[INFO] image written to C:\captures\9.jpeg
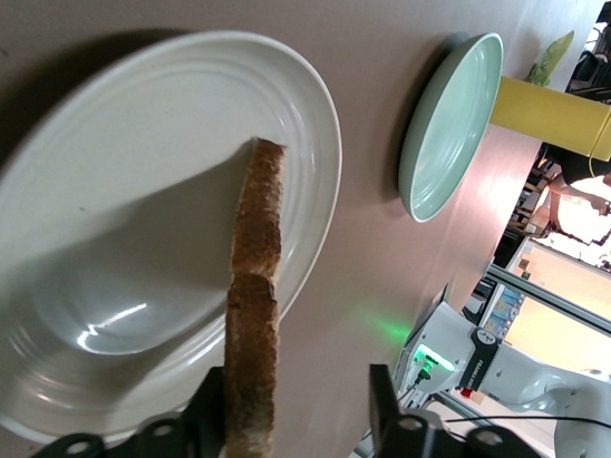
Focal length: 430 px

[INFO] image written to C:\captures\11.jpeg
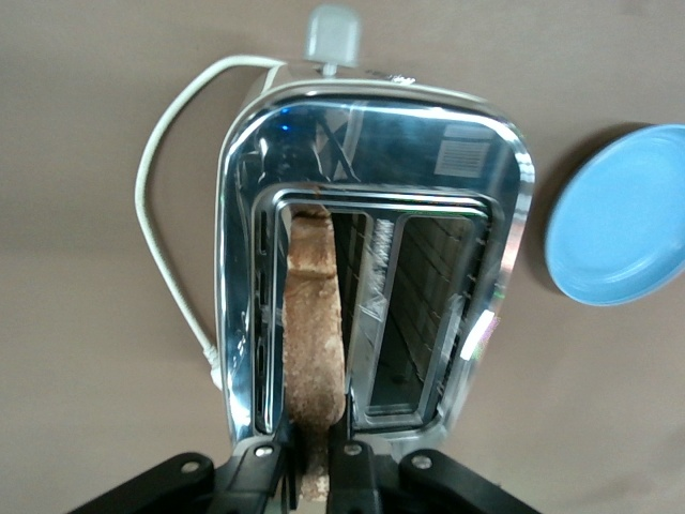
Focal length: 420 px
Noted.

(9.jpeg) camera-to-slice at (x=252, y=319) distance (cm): 15.6
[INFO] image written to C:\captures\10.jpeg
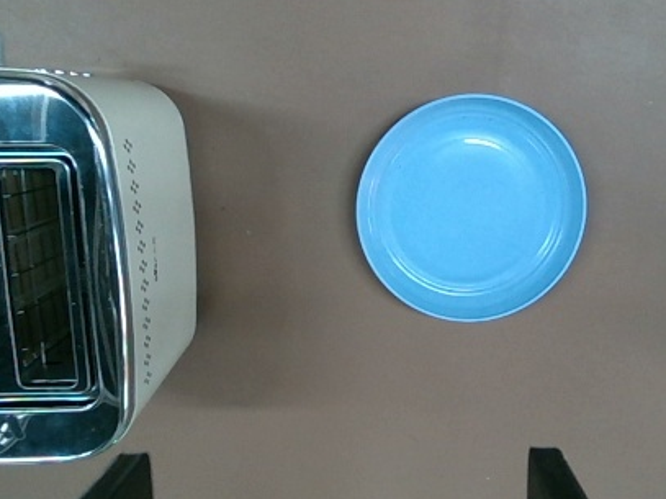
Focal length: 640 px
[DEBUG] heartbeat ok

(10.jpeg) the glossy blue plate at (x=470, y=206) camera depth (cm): 55.1
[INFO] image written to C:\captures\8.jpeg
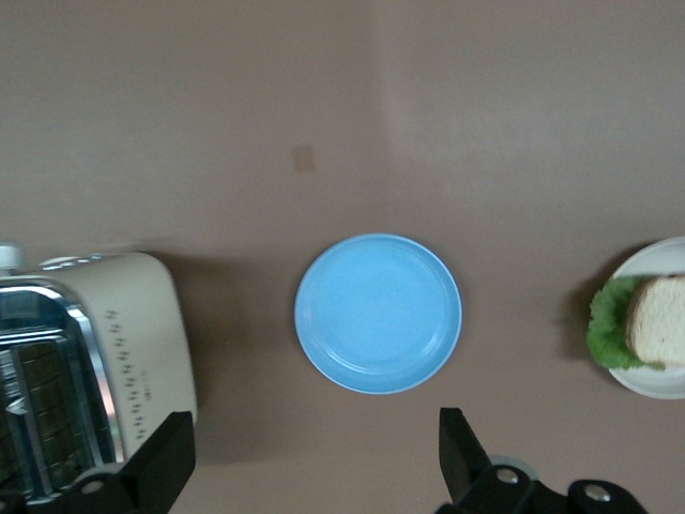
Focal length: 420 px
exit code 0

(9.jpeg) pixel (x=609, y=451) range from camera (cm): 65.1
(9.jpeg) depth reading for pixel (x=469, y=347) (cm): 80.7
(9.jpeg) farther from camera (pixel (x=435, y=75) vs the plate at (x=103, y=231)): pixel (x=435, y=75)
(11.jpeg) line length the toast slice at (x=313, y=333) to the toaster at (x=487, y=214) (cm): 12.1
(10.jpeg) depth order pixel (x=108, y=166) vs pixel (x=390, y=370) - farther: pixel (x=390, y=370)
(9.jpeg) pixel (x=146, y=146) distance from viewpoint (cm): 17.7
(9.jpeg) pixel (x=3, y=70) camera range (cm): 13.4
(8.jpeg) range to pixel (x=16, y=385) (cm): 34.6
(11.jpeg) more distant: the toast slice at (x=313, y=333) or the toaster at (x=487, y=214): toaster
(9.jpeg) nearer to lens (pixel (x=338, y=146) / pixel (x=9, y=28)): pixel (x=9, y=28)
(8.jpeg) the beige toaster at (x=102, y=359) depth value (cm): 34.9
